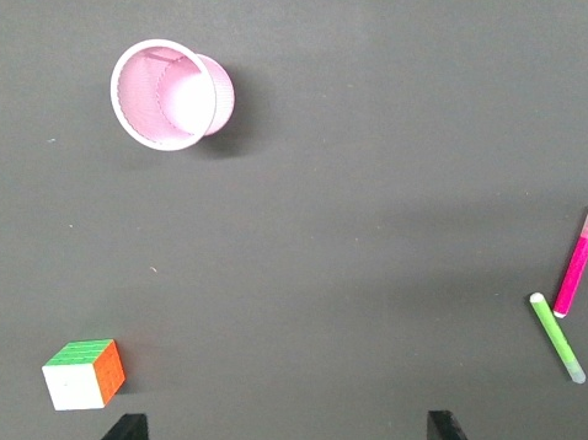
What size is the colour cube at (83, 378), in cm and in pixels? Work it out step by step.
True span ≈ 8.2 cm
Opposite edges: (80, 342), (87, 409)
Span in pixels = √((87 - 80)² + (409 - 342)²) = 67 px
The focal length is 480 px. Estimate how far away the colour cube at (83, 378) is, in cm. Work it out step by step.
Distance = focal length × true span / span in pixels = 480 × 8.2 / 67 = 58.7 cm
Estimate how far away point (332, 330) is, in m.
0.578
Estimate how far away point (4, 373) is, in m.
0.618
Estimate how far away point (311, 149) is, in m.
0.509
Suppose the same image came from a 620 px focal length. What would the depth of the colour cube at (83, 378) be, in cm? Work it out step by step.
Distance = focal length × true span / span in pixels = 620 × 8.2 / 67 = 75.9 cm
